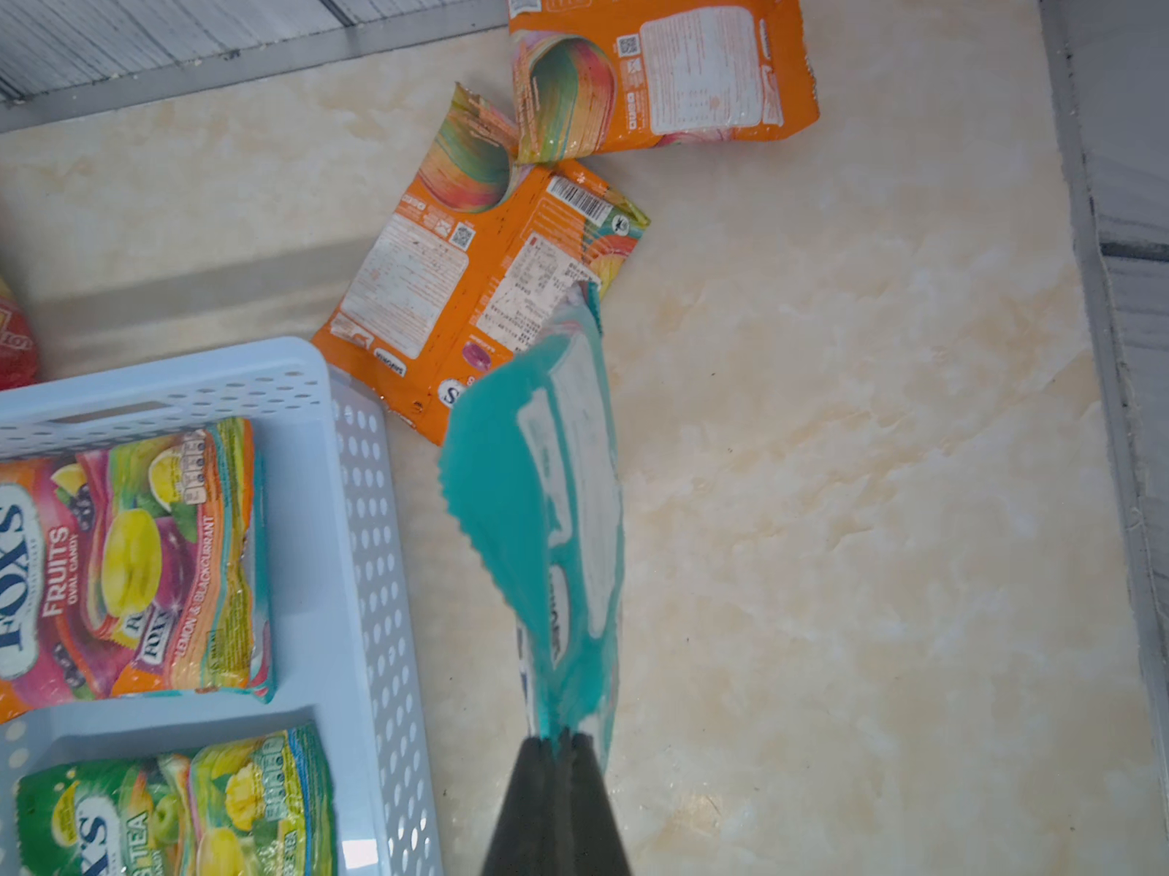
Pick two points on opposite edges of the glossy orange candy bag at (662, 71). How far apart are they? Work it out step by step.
True size: about 15.8 cm
Opposite edges: (513, 82), (807, 62)
Apparent size = sqrt((807 - 513)^2 + (82 - 62)^2) = 295 px
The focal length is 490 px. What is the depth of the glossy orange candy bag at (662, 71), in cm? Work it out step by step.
Distance from the camera = focal length * true size / apparent size = 490 * 15.8 / 295 = 26.2 cm
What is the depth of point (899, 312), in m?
0.278
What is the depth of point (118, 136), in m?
0.315
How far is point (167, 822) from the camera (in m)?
0.271
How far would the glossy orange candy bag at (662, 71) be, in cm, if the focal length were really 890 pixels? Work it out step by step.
Distance from the camera = focal length * true size / apparent size = 890 * 15.8 / 295 = 47.7 cm
